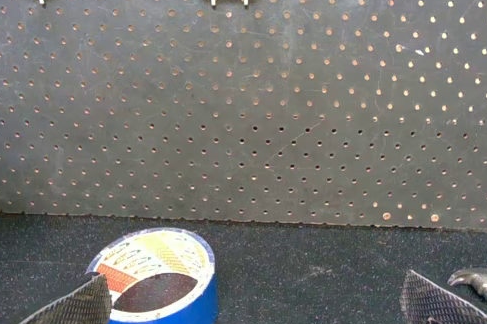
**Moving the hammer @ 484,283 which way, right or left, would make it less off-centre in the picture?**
left

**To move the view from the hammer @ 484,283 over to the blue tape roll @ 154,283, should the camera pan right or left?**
left

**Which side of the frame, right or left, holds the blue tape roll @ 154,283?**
left

